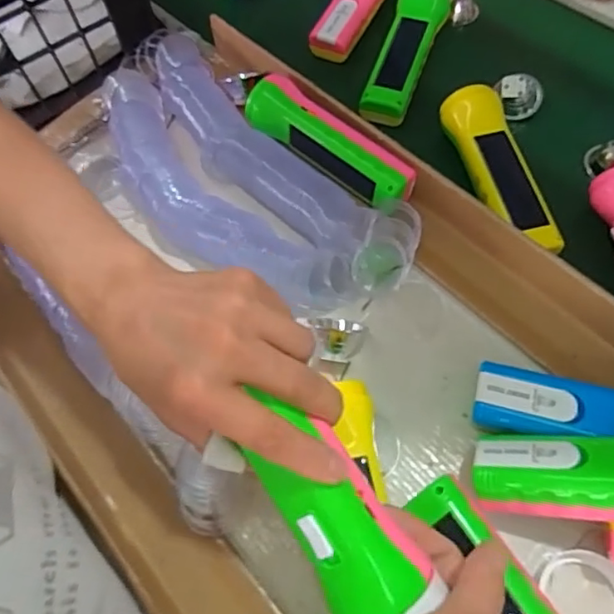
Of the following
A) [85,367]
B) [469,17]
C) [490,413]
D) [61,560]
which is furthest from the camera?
[469,17]

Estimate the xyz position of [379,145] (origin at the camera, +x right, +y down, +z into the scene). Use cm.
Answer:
(5.7, -13.0, 44.5)

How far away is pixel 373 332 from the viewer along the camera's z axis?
0.437 metres

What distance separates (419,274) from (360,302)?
5.2cm

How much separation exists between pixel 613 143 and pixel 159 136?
15.50 inches

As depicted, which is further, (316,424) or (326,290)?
(326,290)

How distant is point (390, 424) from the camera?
0.405 m

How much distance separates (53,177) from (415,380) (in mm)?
276

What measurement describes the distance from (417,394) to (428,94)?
0.375 metres

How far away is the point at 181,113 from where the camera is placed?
1.676ft

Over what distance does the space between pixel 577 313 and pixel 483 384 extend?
9.9cm

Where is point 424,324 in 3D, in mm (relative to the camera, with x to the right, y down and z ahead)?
(87, 11, 433)

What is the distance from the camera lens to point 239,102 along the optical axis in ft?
1.664

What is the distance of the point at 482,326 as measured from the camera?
1.396 ft

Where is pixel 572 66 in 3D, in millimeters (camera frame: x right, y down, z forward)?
(265, -242, 553)

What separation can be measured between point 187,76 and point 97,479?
0.350m

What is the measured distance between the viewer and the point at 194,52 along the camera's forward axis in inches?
20.20

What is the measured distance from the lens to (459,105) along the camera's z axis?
473 millimetres

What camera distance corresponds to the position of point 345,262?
43.0 centimetres

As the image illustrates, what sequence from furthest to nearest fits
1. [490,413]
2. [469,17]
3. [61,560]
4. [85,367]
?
[469,17] > [85,367] > [490,413] > [61,560]

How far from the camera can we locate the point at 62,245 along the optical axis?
29.5 centimetres

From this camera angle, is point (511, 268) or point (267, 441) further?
point (511, 268)

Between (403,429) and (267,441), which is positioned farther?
(403,429)
